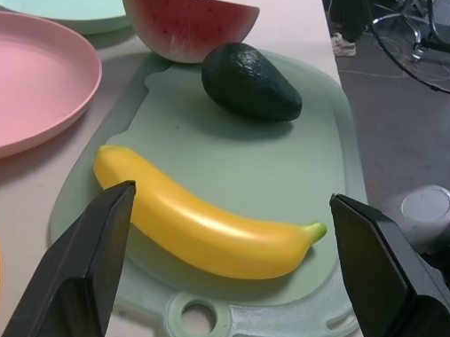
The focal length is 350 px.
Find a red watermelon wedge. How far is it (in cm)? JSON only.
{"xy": [181, 27], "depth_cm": 31.3}
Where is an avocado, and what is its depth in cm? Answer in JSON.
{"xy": [242, 82], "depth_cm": 28.6}
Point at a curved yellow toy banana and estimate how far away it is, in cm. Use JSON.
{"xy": [225, 244], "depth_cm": 18.7}
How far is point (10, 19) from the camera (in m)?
0.321
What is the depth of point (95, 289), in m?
0.082
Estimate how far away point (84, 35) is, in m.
0.375
